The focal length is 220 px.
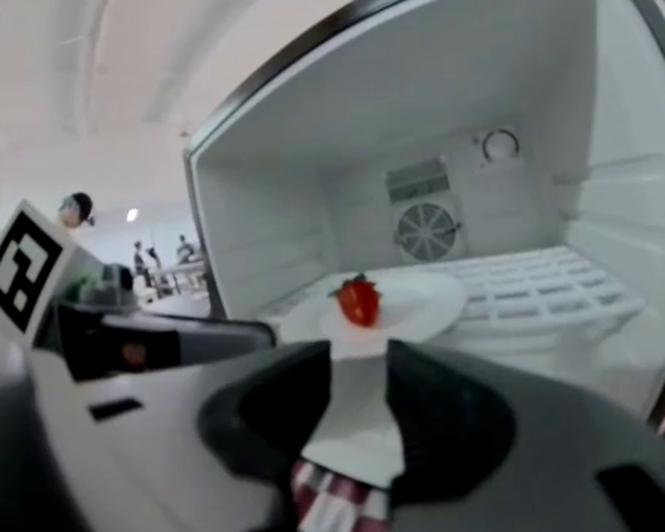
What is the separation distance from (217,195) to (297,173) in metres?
0.137

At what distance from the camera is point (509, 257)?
0.212 metres

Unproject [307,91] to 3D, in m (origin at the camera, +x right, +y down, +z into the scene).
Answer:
(-0.021, -0.125, 0.130)

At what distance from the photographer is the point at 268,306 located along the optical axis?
0.918 feet

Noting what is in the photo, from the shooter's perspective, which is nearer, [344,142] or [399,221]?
[344,142]

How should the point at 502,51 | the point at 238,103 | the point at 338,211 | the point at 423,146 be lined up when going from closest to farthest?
1. the point at 502,51
2. the point at 238,103
3. the point at 423,146
4. the point at 338,211

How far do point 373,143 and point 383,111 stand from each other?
8.1cm

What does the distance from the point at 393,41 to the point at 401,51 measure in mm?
11

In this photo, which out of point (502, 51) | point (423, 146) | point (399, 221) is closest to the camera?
point (502, 51)

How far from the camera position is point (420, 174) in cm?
26.7

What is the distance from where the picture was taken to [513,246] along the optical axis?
0.226 meters

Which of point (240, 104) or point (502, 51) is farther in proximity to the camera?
point (240, 104)

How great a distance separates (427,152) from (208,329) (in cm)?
30.2

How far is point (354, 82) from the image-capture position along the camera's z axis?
126 millimetres

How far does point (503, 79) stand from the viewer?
0.369 feet

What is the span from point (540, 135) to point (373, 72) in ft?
0.677

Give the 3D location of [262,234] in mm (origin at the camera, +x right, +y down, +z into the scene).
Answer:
(-91, -39, 278)

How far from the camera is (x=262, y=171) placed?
0.897ft

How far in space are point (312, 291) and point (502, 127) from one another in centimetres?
33.0

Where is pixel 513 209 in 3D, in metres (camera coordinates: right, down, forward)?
(0.223, -0.064, 0.214)

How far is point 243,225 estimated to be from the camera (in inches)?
10.12

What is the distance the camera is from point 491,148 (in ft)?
0.674

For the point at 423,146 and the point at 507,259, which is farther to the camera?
the point at 423,146
